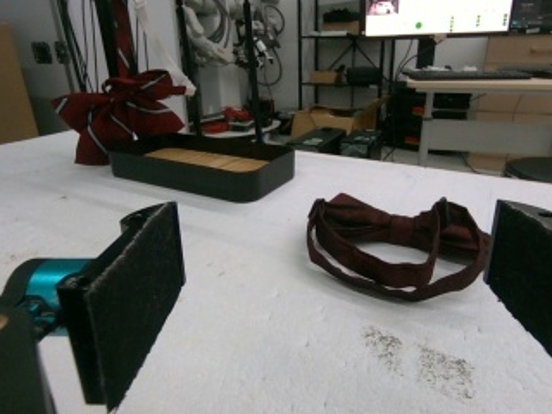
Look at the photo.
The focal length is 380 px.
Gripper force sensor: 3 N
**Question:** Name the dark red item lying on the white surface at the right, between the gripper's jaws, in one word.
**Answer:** Bowtie

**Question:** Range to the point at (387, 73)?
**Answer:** about 307.4 centimetres

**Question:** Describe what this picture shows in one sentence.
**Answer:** A gripper's two black jaws frame a white tabletop holding a dark red bow tie, a shallow black tray and a striped red bow, with a cluttered lab in the background.

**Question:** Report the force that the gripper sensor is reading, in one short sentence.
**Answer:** The gripper force sensor reads 3 N.

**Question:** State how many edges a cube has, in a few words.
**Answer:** A cube has twelve edges.

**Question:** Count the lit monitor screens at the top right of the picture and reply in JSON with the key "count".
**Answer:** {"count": 1}

